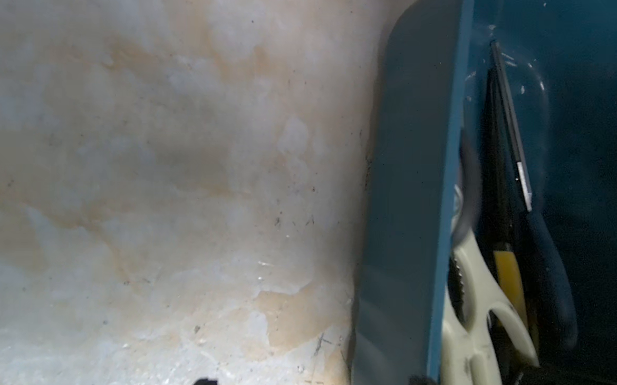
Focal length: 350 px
How far from the camera would you say point column 585, row 250 is (meters)?

0.210 m

Point column 76, row 208 — depth (meters)?

0.131 m

depth check: point column 10, row 365 vs point column 552, row 181, which is farther

Point column 552, row 181

Is it point column 186, row 52 or point column 489, row 156 that's farther from the camera?

Point column 489, row 156

From this vantage point, how far off is point column 157, row 325 (meters)?

0.143 m

What distance separates point column 157, row 325 from point column 10, row 365 (meters)?

0.046 m

